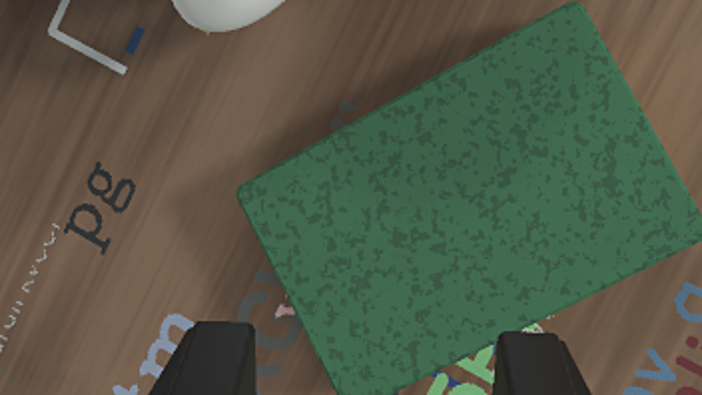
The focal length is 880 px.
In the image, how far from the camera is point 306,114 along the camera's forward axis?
244 millimetres

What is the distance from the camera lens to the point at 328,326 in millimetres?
221

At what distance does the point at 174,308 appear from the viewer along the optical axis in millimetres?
256

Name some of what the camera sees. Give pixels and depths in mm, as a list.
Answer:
- sponge (469, 208): 211 mm

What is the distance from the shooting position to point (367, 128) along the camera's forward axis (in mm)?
215

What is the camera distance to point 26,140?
0.864 ft

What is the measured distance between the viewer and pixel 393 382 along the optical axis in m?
0.218

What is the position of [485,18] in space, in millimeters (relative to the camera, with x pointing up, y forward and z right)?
(48, 232, 36)

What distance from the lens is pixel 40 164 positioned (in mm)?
263

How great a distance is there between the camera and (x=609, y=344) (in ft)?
0.753
